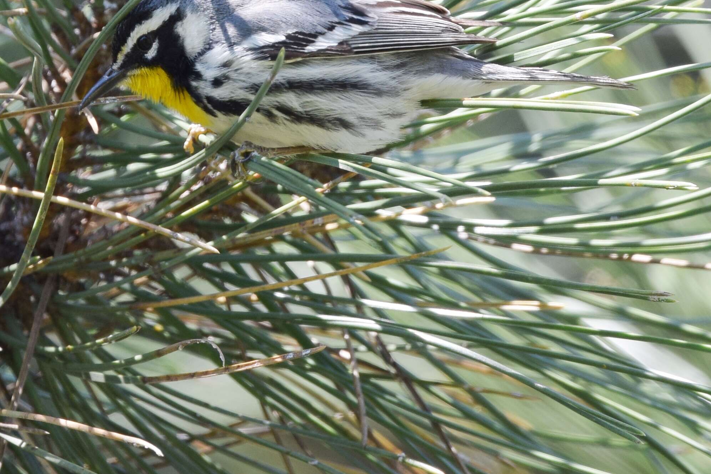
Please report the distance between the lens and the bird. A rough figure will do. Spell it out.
Two hundred sixty-four millimetres.
